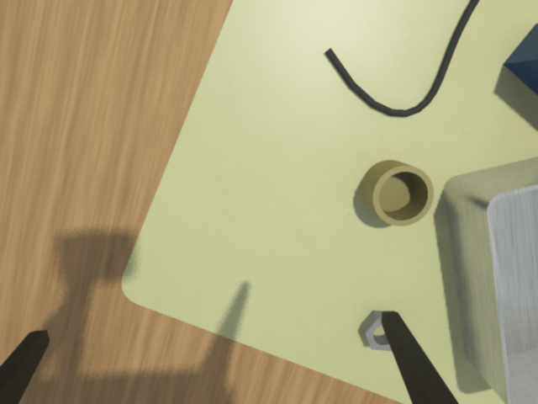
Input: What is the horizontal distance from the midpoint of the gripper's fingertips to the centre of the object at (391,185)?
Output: 110 millimetres
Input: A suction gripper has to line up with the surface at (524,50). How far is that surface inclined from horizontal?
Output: 90 deg
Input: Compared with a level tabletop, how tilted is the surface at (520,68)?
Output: 90 deg
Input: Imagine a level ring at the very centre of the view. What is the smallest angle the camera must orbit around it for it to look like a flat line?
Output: 76 deg
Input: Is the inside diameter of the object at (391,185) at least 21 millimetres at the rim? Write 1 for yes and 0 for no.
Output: 1
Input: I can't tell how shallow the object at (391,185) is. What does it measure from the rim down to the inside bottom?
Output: 23 millimetres
